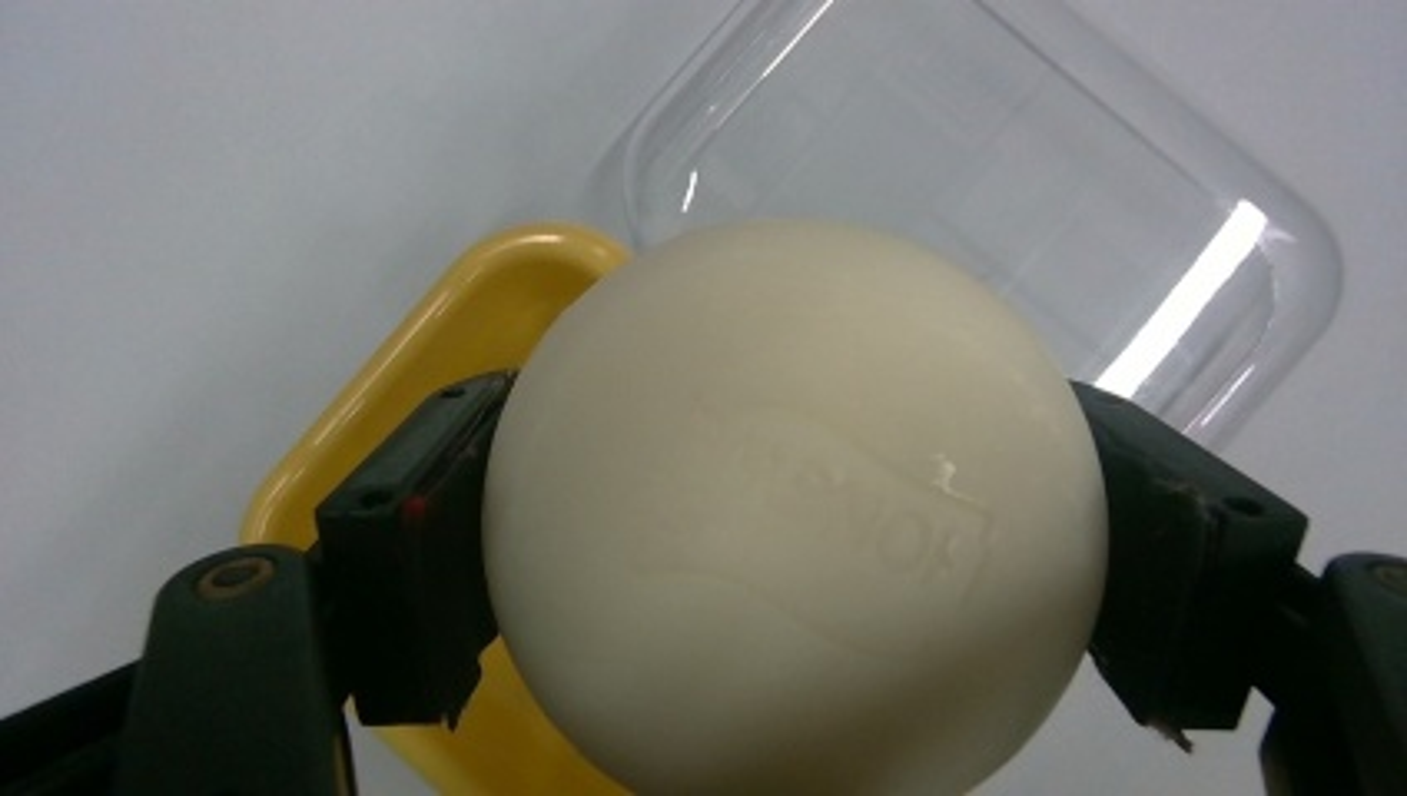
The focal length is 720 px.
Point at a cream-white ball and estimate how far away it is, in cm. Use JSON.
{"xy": [794, 509], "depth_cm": 6.7}
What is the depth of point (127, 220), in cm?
16.9
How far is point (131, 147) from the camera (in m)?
0.170
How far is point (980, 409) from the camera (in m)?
0.070
